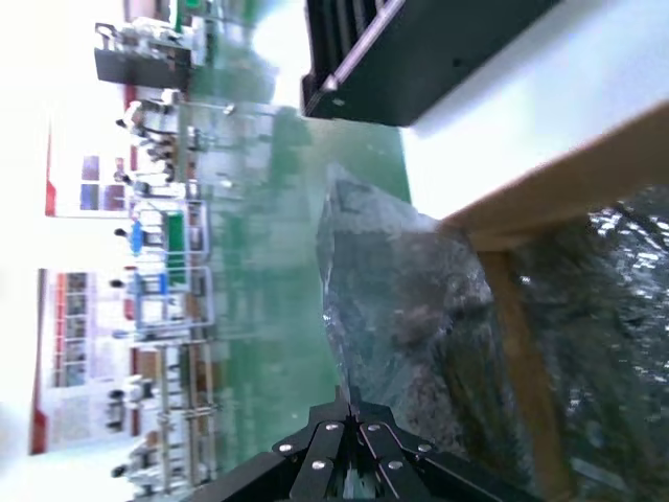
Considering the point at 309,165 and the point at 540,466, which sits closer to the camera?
the point at 540,466

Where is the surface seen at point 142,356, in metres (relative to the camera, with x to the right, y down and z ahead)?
(-2.792, 1.581, 6.026)

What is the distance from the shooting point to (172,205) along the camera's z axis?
635.0 centimetres

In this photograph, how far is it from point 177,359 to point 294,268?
367.3cm

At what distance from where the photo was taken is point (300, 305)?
310.8cm

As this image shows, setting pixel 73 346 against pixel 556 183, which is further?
pixel 73 346

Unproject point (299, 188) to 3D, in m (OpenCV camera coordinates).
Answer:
(-0.241, -0.452, 3.084)

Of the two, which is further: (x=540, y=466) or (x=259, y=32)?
(x=259, y=32)

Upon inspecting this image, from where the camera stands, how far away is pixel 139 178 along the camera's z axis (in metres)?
6.19

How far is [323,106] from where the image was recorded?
1.668 feet

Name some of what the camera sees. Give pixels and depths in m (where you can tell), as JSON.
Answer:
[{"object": "bag", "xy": [408, 303]}, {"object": "box wall", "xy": [544, 200], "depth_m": 0.275}]

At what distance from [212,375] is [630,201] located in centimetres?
632.4

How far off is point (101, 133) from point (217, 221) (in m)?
2.57

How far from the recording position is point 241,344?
4.66 metres

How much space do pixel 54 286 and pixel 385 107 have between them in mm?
7116

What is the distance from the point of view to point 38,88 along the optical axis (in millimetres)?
6175

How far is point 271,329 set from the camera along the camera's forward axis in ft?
12.27

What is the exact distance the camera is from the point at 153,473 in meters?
5.74
